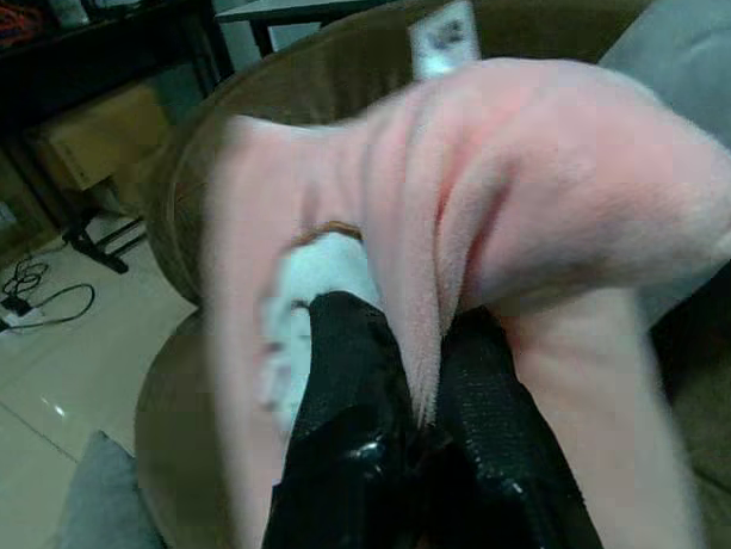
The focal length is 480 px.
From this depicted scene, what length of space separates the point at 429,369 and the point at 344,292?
1.29 inches

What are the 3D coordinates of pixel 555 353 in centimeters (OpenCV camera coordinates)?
(3.8, 1.6, 9.8)

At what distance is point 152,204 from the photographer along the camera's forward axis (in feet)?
2.345

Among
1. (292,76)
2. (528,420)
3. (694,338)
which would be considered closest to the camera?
(528,420)

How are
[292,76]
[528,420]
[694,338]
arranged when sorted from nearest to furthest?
[528,420]
[694,338]
[292,76]

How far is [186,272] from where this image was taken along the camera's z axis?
724 mm

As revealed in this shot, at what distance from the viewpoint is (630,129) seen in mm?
63

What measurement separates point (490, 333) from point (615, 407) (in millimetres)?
52

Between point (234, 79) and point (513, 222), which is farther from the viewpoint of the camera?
point (234, 79)

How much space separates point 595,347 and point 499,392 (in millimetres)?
48

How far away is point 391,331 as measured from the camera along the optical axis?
7.1 cm

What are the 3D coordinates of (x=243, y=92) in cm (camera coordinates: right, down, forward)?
(-18.7, -28.0, 74.2)

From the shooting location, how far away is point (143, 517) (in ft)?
1.900

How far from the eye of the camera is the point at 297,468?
2.35 inches

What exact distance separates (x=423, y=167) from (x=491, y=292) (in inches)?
0.87

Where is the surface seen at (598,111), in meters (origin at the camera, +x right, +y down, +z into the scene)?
(0.032, -0.022, 0.065)

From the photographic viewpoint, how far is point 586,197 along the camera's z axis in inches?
2.42

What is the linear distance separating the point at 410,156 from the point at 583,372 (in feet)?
0.207

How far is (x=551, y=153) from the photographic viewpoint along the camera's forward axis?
0.062 m

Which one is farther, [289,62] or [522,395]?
[289,62]

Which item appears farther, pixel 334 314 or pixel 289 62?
pixel 289 62

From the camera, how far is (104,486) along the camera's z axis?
23.98 inches

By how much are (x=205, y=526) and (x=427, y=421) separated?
0.537 meters
